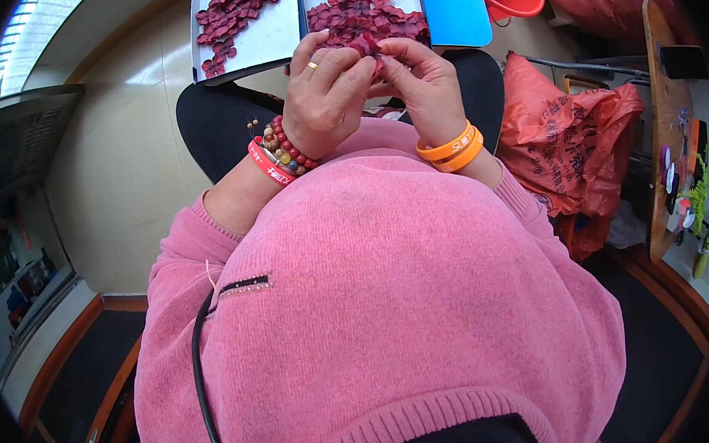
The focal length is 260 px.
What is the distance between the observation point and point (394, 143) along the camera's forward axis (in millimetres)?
278

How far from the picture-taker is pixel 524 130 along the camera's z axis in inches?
20.53

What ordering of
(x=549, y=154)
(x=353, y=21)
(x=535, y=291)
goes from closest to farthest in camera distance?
(x=535, y=291)
(x=353, y=21)
(x=549, y=154)

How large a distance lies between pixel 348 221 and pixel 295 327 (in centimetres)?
6.6

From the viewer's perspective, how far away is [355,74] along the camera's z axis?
0.578 ft

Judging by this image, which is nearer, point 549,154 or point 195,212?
point 195,212

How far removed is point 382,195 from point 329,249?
0.050 m

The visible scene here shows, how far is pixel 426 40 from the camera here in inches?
13.67

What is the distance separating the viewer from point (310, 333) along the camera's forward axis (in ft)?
0.388

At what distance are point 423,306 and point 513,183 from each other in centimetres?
19.7

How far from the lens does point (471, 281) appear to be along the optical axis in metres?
0.137

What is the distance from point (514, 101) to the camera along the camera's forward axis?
55.5cm

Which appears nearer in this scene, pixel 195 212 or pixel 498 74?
pixel 195 212

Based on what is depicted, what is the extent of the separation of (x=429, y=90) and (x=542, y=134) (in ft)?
1.669

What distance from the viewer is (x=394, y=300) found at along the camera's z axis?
13.7 cm

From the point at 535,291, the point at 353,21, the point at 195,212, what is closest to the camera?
the point at 535,291

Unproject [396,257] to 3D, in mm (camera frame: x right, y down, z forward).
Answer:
(24, 21, 143)

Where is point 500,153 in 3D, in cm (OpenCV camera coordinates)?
(40.6, -18.6, 60.4)

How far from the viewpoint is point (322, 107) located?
187 millimetres

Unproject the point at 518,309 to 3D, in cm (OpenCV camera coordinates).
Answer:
(9.9, 5.4, 12.5)

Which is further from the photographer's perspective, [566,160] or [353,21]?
[566,160]

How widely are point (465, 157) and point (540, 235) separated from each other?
5.74 inches

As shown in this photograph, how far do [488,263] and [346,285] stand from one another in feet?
0.282
